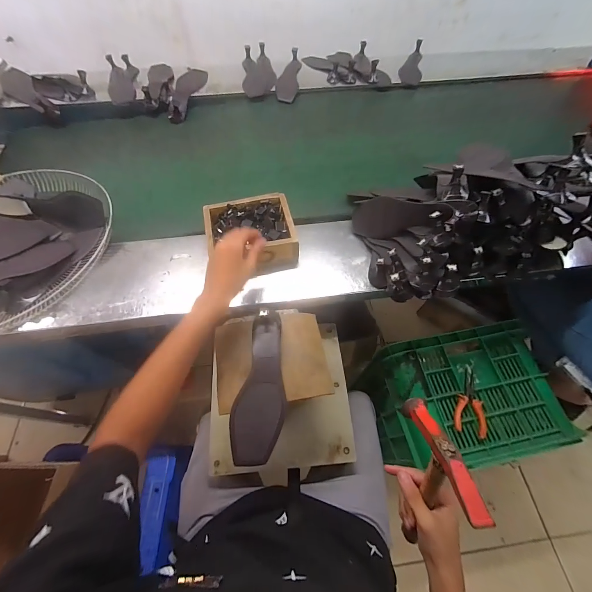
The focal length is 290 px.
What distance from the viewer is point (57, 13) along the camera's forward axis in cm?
137.4

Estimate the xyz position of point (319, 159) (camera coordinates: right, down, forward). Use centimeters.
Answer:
(6.8, -38.4, 82.3)

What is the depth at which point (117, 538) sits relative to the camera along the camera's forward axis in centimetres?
26.6

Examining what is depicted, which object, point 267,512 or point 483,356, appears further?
point 483,356

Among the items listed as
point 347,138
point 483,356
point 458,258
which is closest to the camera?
point 458,258

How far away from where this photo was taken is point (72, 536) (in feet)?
0.79

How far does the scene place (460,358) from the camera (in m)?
0.76

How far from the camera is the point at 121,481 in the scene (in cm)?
30.6

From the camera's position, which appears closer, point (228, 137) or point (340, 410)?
point (340, 410)

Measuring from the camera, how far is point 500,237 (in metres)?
0.56

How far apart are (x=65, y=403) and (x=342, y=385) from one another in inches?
44.96

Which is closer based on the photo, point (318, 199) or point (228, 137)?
point (318, 199)

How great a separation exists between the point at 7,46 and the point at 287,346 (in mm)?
2115

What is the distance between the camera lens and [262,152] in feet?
2.79

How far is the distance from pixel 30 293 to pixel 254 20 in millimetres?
1744

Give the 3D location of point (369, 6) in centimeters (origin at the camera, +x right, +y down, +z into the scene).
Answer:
(39.8, -156.3, 157.6)

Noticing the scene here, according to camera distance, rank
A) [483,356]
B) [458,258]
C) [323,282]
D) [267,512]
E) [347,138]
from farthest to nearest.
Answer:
[347,138] > [483,356] > [323,282] > [458,258] > [267,512]

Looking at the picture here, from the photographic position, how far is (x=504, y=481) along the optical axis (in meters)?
1.11

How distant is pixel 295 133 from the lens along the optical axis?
88.2cm

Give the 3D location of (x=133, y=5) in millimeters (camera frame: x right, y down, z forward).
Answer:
(-789, -1410, 1416)

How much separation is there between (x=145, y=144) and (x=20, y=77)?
47.7 centimetres

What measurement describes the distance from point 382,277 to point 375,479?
1.358ft

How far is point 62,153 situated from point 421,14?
192.8cm
